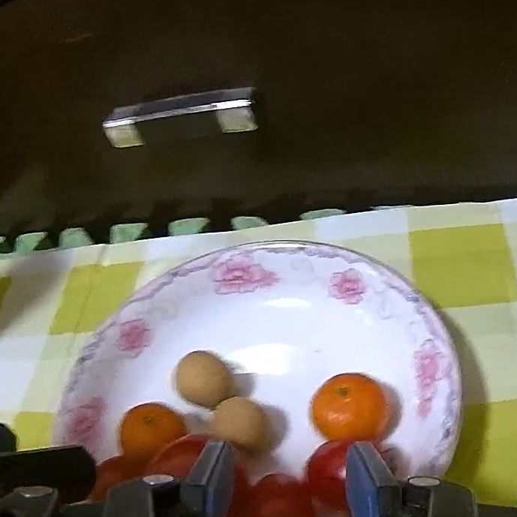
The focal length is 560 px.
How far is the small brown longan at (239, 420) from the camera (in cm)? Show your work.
Actual size ≈ 2.5 cm
Edge pixels: (215, 410), (269, 434)
Size in the image = sqrt((269 - 215)^2 + (434 - 410)^2) = 59 px
Distance from the camera = focal length * actual size / size in the image = 560 * 2.5 / 59 = 23.7 cm
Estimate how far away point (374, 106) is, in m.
0.287
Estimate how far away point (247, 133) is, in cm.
31.3
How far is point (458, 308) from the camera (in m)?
0.274
